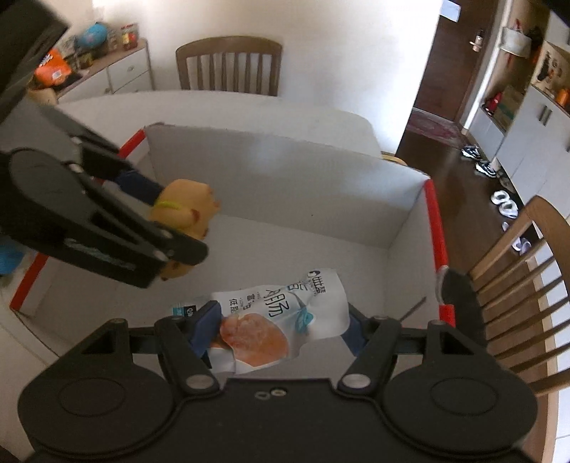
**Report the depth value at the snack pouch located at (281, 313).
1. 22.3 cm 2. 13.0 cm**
2.

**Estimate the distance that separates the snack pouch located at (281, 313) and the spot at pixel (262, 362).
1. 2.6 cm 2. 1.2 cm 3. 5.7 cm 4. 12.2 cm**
1.

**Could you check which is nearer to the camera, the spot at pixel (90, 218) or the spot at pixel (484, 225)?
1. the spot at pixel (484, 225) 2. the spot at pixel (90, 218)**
2.

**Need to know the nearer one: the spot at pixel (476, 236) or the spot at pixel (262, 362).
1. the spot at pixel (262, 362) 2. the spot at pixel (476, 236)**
1.

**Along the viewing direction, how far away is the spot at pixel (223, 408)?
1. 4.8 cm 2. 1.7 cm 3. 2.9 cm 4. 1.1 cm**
1.

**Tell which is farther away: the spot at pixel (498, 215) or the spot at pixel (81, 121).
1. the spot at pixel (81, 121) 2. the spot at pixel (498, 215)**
2.

